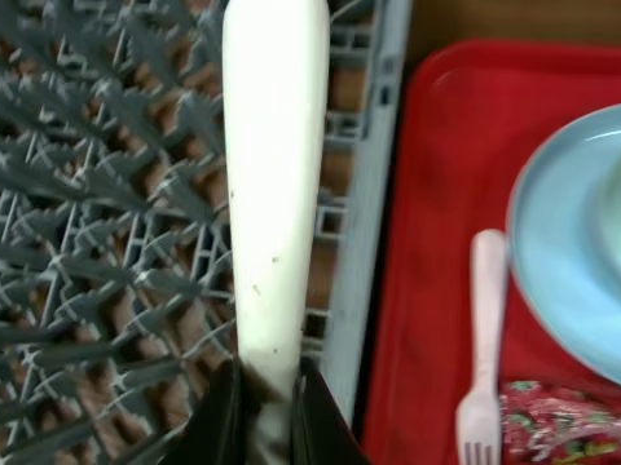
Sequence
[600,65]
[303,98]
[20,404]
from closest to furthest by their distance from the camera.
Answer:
[303,98]
[20,404]
[600,65]

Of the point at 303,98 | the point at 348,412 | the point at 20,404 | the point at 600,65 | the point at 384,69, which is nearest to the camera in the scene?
the point at 303,98

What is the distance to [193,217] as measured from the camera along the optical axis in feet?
0.96

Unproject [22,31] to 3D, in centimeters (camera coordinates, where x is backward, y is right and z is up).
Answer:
(-28.5, -20.9, 14.6)

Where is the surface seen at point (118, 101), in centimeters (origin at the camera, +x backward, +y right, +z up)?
(-24.8, -11.8, 8.1)

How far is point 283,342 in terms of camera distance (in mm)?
82

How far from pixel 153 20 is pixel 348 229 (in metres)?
0.27

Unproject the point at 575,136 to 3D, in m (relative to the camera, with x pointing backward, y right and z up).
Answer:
(-0.298, 0.178, 0.065)

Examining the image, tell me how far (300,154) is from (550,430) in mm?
279

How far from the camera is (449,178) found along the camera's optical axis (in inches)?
12.20

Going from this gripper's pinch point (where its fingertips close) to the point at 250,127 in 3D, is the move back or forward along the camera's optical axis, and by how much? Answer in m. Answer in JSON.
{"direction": "back", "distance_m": 0.024}

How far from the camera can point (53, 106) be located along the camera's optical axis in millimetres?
263

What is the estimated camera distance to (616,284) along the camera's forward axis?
0.28 metres

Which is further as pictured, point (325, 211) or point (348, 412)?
point (325, 211)

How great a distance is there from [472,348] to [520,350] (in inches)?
1.17

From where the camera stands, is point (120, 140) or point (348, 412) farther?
point (120, 140)

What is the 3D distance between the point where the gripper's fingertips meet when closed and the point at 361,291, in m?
0.11

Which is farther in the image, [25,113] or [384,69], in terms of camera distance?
[25,113]

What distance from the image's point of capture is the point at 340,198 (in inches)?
11.79

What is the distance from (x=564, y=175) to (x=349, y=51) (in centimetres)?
17.5

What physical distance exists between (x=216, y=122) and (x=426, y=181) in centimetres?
16.1

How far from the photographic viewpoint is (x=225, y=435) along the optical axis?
2.42 inches

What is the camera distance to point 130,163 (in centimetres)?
30.6

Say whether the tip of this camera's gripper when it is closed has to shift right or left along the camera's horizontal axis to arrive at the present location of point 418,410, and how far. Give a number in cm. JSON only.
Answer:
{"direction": "right", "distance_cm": 7.9}

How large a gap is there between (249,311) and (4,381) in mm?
298

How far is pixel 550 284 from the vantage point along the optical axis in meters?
0.29

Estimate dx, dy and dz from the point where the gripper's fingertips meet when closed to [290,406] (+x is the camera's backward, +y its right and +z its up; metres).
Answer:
(0.010, 0.005, -0.001)
